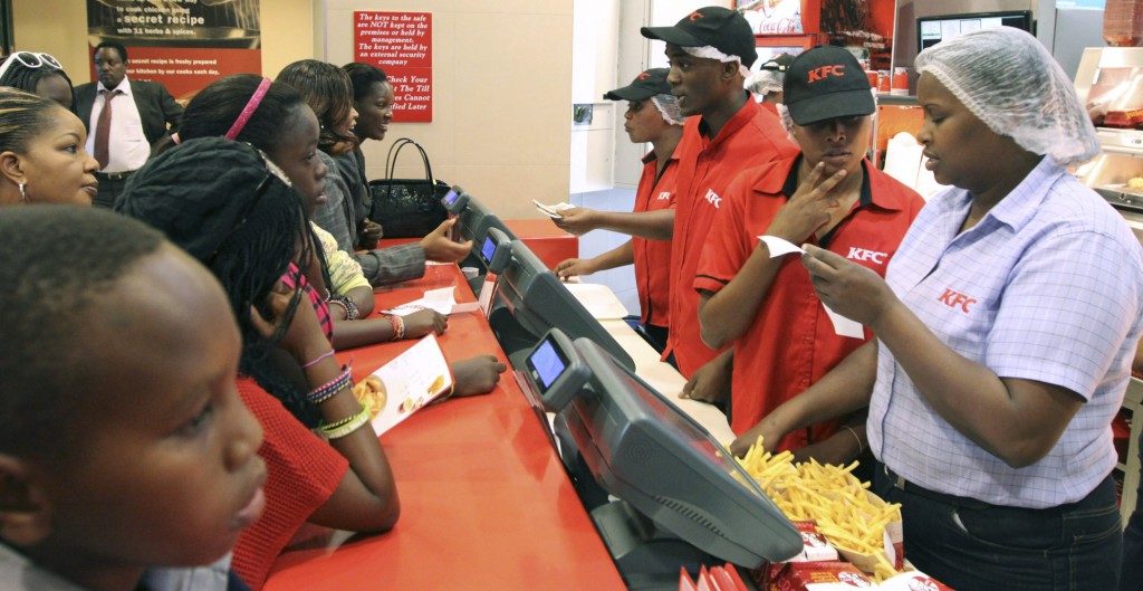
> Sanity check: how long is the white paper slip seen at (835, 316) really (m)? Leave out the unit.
0.227
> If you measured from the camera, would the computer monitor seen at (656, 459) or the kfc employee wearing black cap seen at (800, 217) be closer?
computer monitor
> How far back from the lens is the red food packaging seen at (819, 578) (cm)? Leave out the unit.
165.8
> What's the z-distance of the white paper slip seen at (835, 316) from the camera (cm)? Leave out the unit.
215.2
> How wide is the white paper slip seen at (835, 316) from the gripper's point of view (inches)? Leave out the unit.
3.5
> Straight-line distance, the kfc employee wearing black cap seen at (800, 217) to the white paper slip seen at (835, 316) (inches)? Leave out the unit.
9.8
